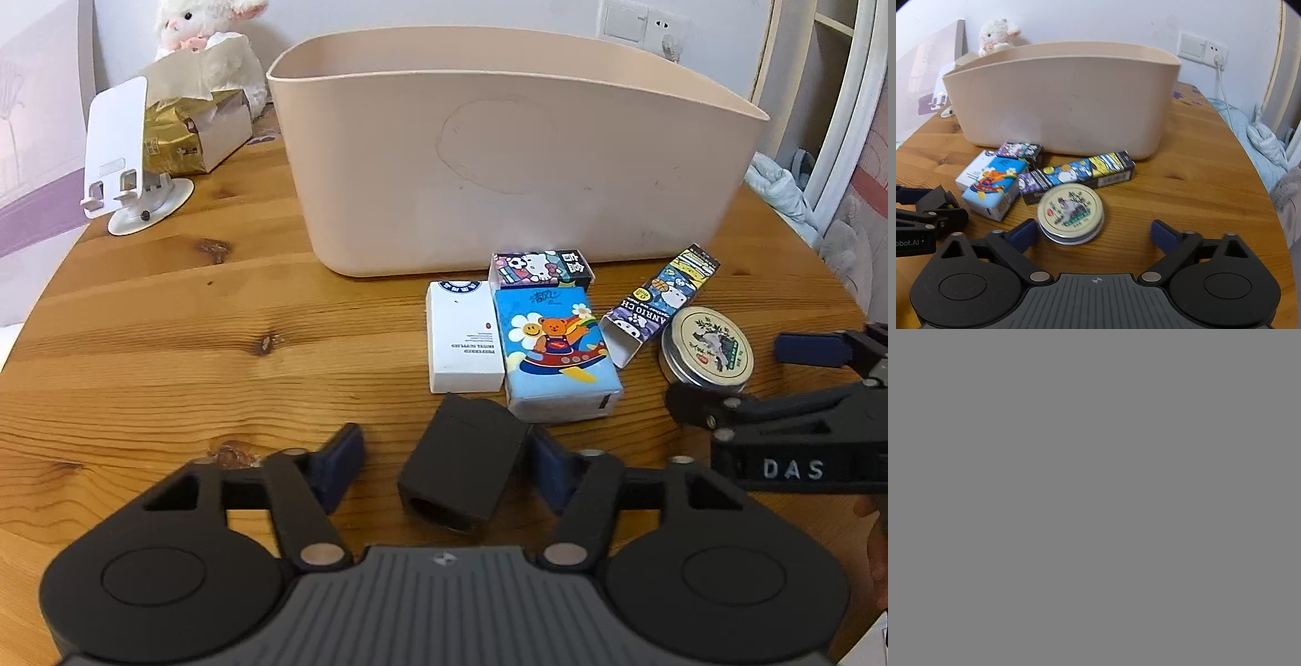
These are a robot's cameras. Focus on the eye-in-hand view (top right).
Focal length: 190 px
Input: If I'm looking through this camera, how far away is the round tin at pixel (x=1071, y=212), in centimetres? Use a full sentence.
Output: The camera is separated from the round tin at pixel (x=1071, y=212) by 14.4 centimetres.
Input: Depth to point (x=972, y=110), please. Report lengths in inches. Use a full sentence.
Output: In camera coordinates, point (x=972, y=110) has a depth of 6.9 inches.
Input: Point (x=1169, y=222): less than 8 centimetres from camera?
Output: no
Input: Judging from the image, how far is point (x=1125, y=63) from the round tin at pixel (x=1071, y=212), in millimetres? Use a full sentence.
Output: The distance of point (x=1125, y=63) from the round tin at pixel (x=1071, y=212) is about 125 millimetres.
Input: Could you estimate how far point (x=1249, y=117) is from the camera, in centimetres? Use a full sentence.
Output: The camera is separated from point (x=1249, y=117) by 53.3 centimetres.
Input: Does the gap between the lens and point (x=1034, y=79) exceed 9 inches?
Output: no
